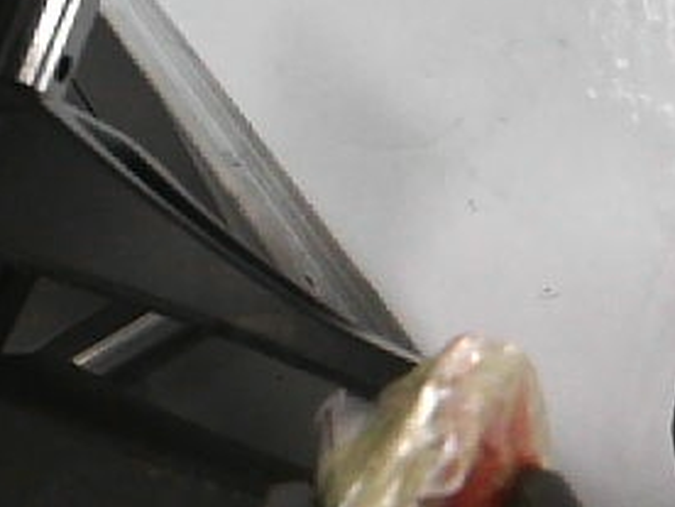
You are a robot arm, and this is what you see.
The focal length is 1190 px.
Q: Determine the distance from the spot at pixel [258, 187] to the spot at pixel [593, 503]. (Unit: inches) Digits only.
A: 6
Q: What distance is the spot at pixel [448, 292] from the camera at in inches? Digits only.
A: 11
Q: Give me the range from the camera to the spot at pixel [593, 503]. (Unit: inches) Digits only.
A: 10
